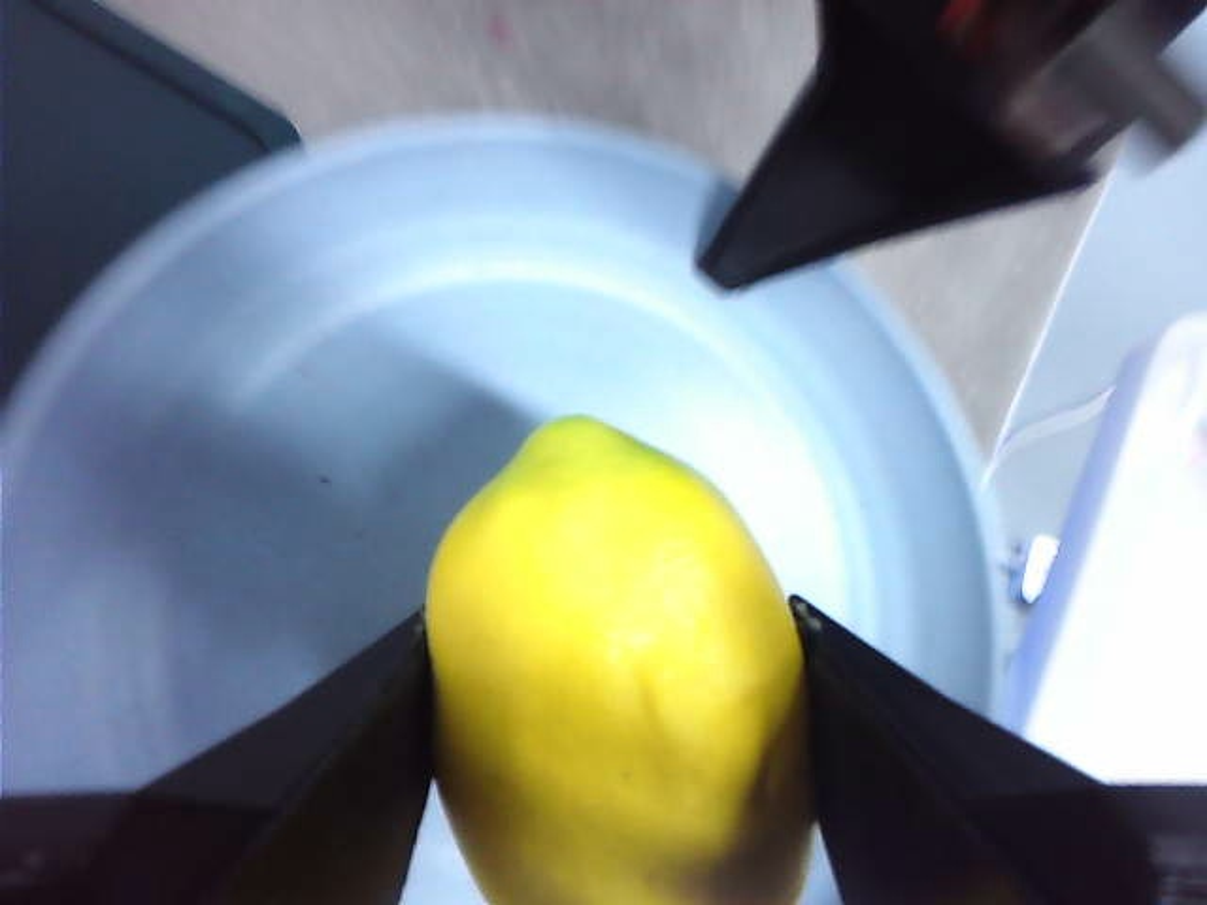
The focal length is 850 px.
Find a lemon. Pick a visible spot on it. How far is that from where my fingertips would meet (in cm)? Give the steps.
Where the fingertips would meet: at (617, 626), depth ≈ 13.3 cm
Lemon: at (617, 660), depth ≈ 9.8 cm
Ahead = object depth − fingertip depth = 9.8 − 13.3 = -3.5 cm
Right of the fingertips ≈ 0.0 cm
Down from the fingertips ≈ -0.3 cm
Straight-line distance = √(ahead² + right² + down²) = √((-3.5)² + 0.0² + (-0.3)²) = 3.5 cm
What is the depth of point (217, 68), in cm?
32.7
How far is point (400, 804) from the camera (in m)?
0.107
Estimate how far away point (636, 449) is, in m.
0.122
